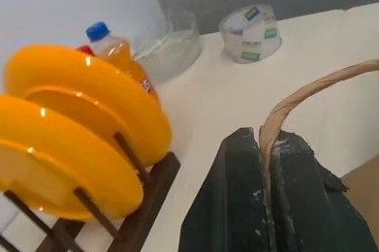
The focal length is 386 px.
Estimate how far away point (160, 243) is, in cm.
38.1
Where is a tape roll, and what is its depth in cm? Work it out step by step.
Position in the image: (248, 32)
Edge pixels: (223, 41), (277, 27)
Span in pixels = √((277 − 223)² + (41 − 27)²) = 56 px
Physical span ≈ 8.7 cm
Distance from the camera = focal length × physical span ÷ span in pixels = 386 × 8.7 ÷ 56 = 60.0 cm
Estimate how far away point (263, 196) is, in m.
0.067
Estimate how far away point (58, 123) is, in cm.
28.8
